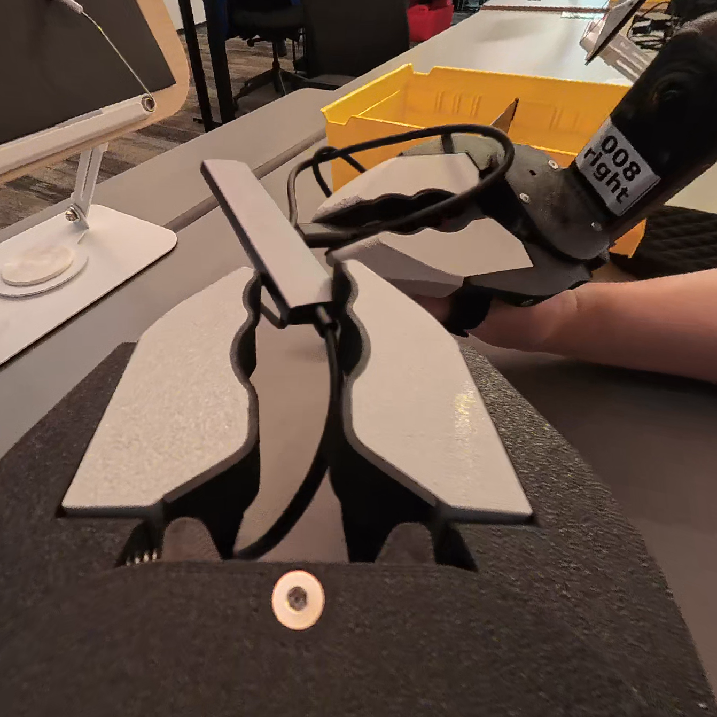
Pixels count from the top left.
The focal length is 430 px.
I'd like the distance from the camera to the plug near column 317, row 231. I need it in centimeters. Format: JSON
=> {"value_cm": 16.1}
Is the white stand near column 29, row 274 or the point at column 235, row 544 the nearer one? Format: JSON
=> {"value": "point at column 235, row 544"}
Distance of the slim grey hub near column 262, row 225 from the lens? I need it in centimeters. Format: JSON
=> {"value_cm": 14.5}
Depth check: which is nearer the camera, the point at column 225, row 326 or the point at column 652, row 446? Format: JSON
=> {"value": "point at column 225, row 326"}
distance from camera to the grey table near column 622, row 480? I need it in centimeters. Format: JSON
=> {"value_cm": 27.2}
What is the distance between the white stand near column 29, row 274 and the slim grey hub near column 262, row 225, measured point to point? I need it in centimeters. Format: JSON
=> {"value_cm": 33.1}
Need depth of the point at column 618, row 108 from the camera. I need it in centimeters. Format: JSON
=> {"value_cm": 19.6}
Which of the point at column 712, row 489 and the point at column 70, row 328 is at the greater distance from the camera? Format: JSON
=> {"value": "point at column 70, row 328"}
